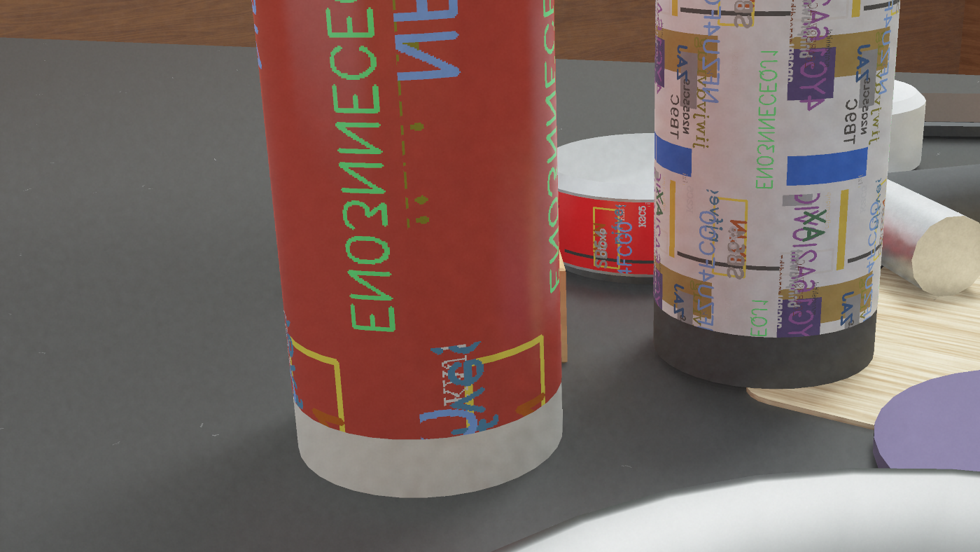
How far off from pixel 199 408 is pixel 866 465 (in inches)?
6.88

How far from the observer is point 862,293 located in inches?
12.54

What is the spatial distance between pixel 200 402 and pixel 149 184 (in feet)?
0.84

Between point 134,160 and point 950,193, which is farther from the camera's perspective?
point 134,160

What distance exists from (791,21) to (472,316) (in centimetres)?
10.7

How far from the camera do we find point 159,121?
2.299 feet

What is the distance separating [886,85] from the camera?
0.30 metres

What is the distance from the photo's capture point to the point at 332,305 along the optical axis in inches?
10.43

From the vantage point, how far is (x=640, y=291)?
39.8 centimetres

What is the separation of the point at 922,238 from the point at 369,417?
19.6 centimetres

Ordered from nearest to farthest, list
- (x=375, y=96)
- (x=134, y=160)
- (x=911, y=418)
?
(x=375, y=96)
(x=911, y=418)
(x=134, y=160)

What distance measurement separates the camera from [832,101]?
11.59 inches

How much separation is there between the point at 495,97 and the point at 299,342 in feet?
0.25

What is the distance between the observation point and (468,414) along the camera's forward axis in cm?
27.0

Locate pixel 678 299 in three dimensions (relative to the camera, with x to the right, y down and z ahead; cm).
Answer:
(5.2, 0.6, 32.7)

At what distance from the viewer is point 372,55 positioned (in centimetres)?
24.2

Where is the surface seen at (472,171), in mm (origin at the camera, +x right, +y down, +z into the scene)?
(-4, -22, 253)

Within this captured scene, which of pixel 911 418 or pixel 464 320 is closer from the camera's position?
pixel 464 320

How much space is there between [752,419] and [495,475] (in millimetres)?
73

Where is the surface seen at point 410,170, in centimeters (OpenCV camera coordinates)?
(-1.7, -2.2, 24.9)

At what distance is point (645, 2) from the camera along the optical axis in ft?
11.44

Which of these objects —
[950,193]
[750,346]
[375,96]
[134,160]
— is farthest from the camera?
[134,160]

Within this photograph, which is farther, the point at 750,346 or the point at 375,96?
the point at 750,346
